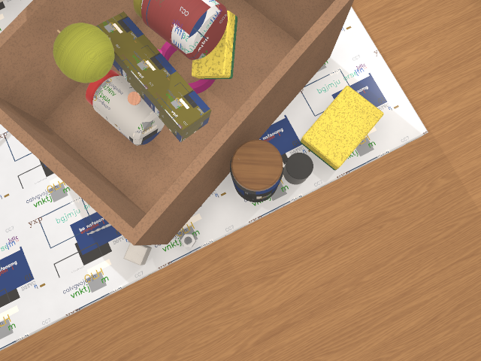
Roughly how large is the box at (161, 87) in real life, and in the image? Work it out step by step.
True span ≈ 19.2 cm
Edge pixels: (104, 21), (198, 129)
Span in pixels = √((198 - 104)² + (129 - 21)²) = 143 px
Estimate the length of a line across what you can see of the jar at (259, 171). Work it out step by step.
True span ≈ 6.5 cm
Edge pixels: (230, 171), (282, 171)
Span in pixels = 282 - 230 = 52 px
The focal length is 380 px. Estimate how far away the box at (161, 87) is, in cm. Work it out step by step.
Distance = focal length × true span / span in pixels = 380 × 19.2 / 143 = 51.0 cm
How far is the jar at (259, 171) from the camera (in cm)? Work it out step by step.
Distance = focal length × true span / span in pixels = 380 × 6.5 / 52 = 47.5 cm
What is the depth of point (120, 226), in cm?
42.3
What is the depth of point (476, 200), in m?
1.331
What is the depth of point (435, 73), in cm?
140.8
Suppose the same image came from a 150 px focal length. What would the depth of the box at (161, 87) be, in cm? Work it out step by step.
Distance = focal length × true span / span in pixels = 150 × 19.2 / 143 = 20.1 cm
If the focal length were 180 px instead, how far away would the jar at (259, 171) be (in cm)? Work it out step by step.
Distance = focal length × true span / span in pixels = 180 × 6.5 / 52 = 22.5 cm
